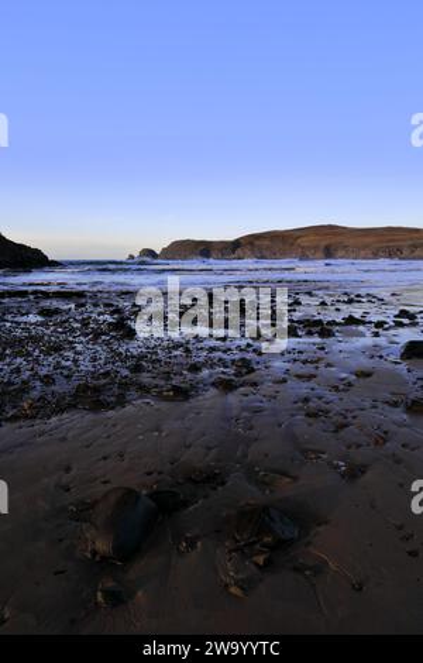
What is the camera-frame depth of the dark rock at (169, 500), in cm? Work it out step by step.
Edges: (149, 499), (186, 499)
Real size across the line of sight ≈ 29.7 cm
Apparent size = 186 − 149 = 37 px
Focal length ≈ 450 px
Distance = focal length × real size / apparent size = 450 × 29.7 / 37 = 361.2 cm
